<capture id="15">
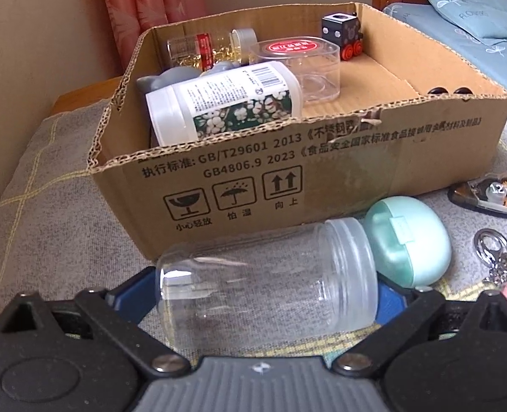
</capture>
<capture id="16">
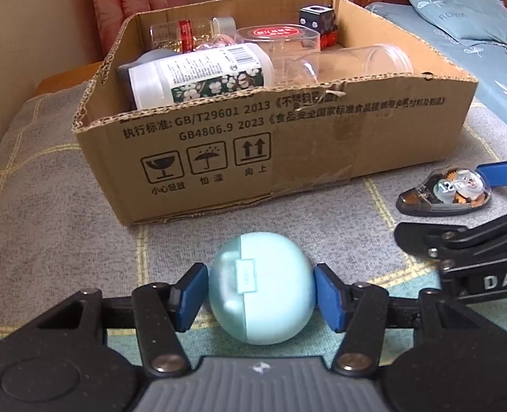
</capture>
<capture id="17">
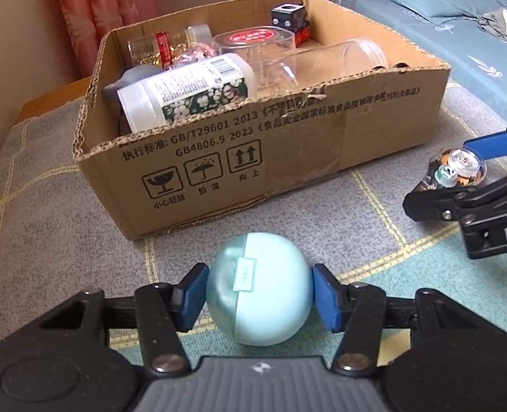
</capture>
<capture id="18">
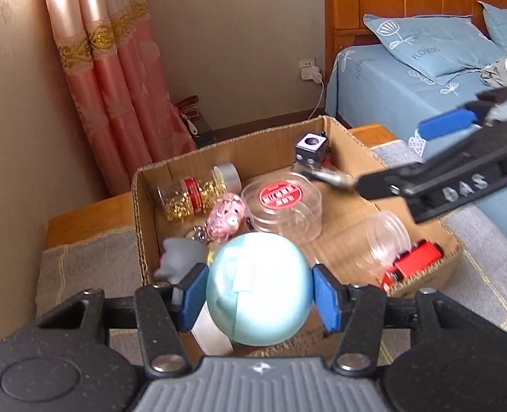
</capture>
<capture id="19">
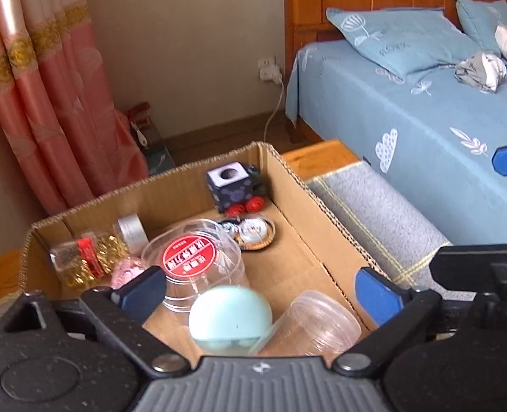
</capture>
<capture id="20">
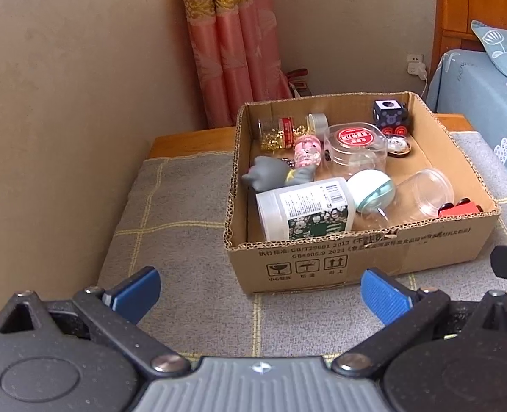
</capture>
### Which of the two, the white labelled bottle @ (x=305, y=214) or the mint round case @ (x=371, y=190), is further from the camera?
the mint round case

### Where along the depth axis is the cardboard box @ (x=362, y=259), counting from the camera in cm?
26cm

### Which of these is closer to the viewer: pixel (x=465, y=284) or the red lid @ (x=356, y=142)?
pixel (x=465, y=284)

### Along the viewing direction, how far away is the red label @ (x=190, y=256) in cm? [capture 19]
24cm

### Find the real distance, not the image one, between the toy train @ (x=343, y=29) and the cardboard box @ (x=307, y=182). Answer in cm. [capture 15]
22cm

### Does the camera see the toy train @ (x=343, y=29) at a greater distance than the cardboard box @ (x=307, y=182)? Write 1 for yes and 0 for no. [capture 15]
1

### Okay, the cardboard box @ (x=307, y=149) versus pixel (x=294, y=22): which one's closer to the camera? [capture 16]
the cardboard box @ (x=307, y=149)

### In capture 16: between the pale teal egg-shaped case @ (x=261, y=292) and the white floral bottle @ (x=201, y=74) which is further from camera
the white floral bottle

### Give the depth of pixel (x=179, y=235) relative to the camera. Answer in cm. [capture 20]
36cm

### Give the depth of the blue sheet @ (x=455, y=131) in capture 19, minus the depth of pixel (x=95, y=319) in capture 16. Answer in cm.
56cm

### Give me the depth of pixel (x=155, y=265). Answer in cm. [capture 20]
33cm

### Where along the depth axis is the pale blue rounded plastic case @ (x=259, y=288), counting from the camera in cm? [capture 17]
14cm

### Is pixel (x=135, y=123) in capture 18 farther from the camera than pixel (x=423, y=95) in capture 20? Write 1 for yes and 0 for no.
0

